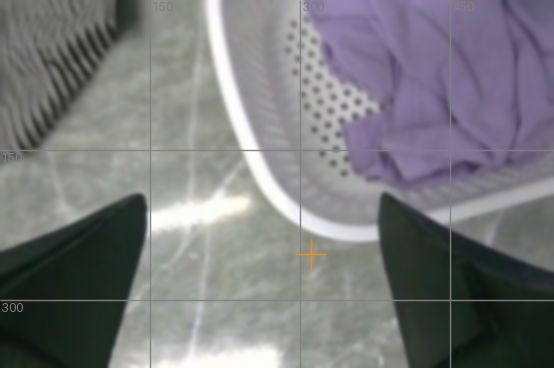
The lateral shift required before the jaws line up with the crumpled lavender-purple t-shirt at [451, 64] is 12.7 centimeters to the right.
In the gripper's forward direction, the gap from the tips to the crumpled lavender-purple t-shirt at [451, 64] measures 14.6 centimeters.
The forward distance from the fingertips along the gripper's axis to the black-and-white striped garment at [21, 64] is 22.2 centimeters.
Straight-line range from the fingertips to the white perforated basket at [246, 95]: 14.9 centimeters.
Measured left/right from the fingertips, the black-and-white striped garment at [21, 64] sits 23.5 centimeters to the left.
